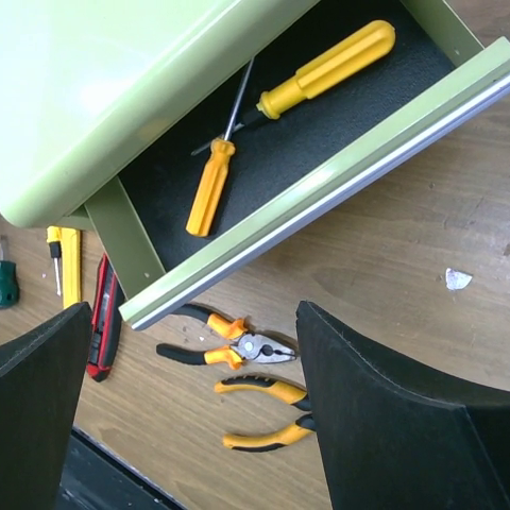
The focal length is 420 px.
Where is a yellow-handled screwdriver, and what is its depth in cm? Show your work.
Location: (324, 66)
Edge pixels: (237, 123), (395, 29)
Span in pixels = √((395 − 237)² + (123 − 29)²) = 184 px
Real span ≈ 10.6 cm
Depth = focal length × real span / span in pixels = 420 × 10.6 / 184 = 24.2 cm
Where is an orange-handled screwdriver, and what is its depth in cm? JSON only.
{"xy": [213, 191], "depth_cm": 28.7}
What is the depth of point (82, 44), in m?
0.219
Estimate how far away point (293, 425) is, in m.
0.339
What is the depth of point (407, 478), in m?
0.067
